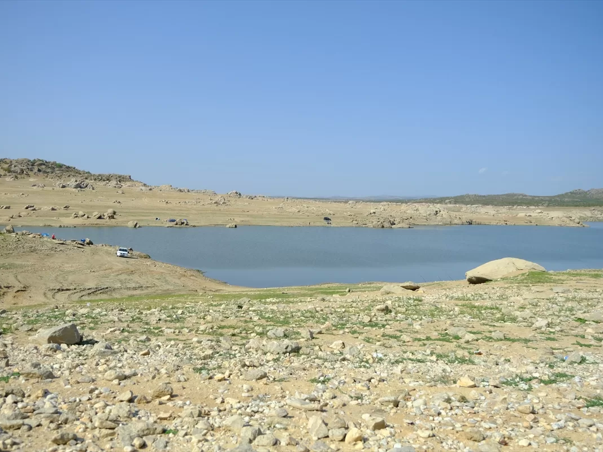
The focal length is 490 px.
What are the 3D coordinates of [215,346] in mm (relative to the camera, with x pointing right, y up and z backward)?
(-2089, -2902, -11684)

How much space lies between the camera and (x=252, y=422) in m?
7.42

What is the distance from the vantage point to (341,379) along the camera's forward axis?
971 centimetres

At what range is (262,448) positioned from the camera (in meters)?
6.58

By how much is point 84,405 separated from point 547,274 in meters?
28.3

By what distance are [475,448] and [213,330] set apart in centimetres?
847

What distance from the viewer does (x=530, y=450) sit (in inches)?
277

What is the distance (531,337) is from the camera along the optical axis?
46.2 feet

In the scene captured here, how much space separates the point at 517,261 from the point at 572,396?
24143 mm

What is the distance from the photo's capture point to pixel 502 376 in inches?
407

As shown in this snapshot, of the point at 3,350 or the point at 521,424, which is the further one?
the point at 3,350

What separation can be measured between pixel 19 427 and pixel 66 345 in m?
4.42

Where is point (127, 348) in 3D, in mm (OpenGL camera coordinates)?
(-4013, -2835, -11120)

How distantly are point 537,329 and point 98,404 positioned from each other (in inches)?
509

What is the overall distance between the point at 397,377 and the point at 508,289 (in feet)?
53.3

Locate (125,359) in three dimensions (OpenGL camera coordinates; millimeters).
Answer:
(-3726, -2835, -10226)

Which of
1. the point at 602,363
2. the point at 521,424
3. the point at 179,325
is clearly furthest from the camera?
the point at 179,325

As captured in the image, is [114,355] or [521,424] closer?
[521,424]

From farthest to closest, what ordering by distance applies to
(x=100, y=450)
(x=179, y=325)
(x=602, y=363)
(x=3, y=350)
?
(x=179, y=325) > (x=602, y=363) > (x=3, y=350) > (x=100, y=450)

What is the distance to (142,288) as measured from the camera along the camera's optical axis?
1219 inches

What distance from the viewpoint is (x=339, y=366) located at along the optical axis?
1060 centimetres

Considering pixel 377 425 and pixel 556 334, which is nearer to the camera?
pixel 377 425

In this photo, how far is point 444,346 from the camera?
12854 millimetres
